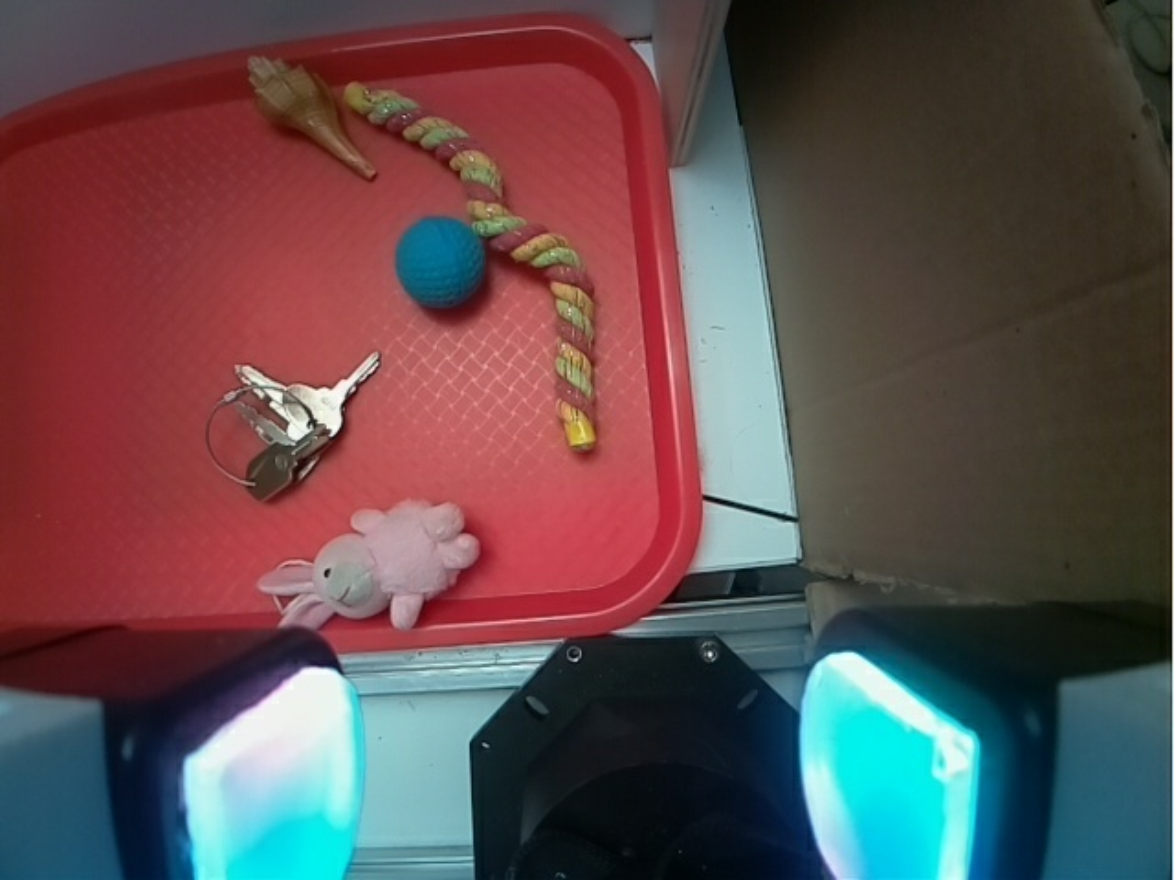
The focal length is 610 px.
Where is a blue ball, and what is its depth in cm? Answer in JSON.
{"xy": [443, 261], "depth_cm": 26.5}
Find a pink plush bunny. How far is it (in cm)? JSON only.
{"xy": [386, 565], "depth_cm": 26.7}
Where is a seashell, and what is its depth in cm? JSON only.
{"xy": [309, 107], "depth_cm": 29.1}
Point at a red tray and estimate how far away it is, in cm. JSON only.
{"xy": [110, 275], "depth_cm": 30.5}
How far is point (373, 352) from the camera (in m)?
0.295
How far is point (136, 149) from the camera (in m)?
0.310
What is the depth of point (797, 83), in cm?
23.4
